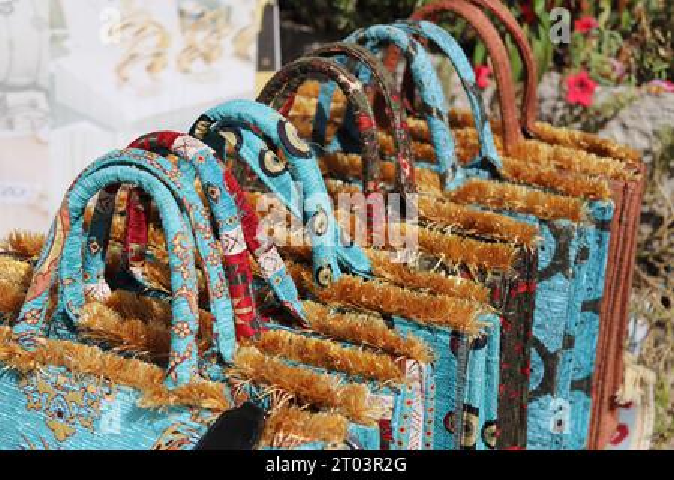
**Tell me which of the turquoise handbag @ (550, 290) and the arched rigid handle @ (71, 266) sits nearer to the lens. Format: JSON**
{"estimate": "arched rigid handle"}

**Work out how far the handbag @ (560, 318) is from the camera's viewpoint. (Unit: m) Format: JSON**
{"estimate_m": 1.48}

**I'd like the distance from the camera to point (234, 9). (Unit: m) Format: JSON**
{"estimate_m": 1.84}

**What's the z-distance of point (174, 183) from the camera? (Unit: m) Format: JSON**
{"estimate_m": 1.15}

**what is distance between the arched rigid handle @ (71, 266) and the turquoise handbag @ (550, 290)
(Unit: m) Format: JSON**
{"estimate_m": 0.48}

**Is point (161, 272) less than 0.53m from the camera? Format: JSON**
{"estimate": false}

